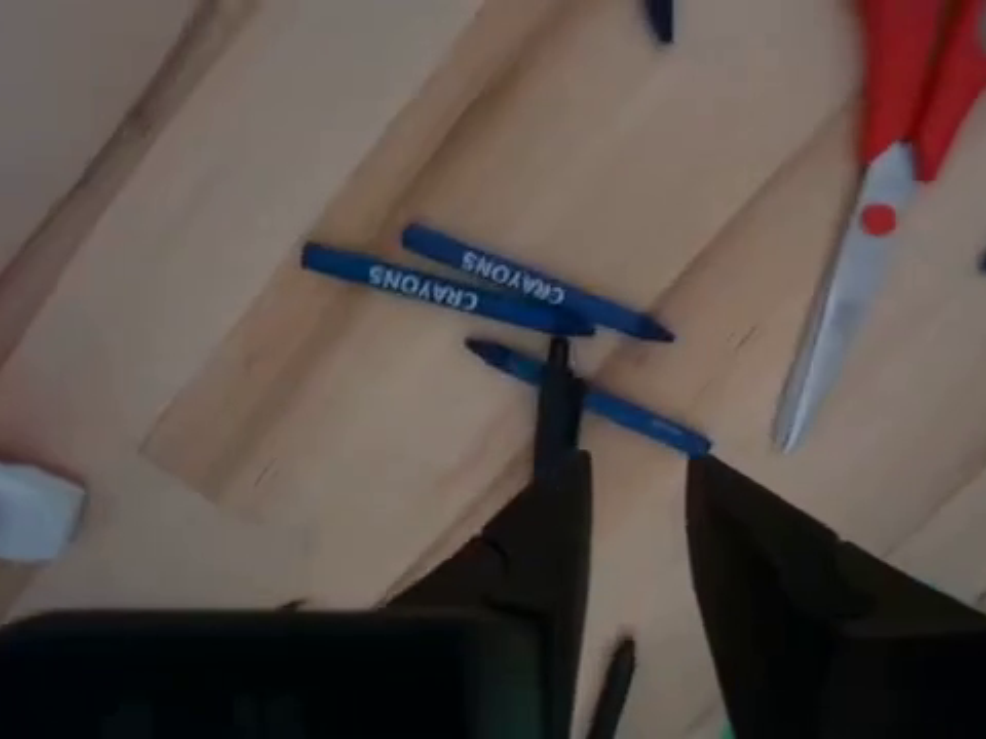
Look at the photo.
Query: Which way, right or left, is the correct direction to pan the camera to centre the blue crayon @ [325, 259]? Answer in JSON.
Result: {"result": "left"}
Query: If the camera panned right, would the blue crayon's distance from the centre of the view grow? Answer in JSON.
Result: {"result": "yes"}
